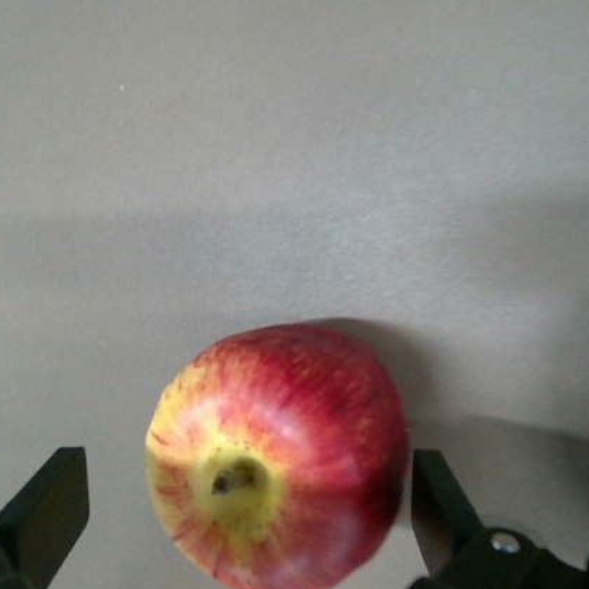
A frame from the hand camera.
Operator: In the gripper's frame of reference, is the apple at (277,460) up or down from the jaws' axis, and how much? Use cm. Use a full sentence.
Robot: The up/down offset of the apple at (277,460) from the tool axis, in the tool frame, is 2.1 cm up.
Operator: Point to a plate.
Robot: I don't see the plate anywhere in the frame.
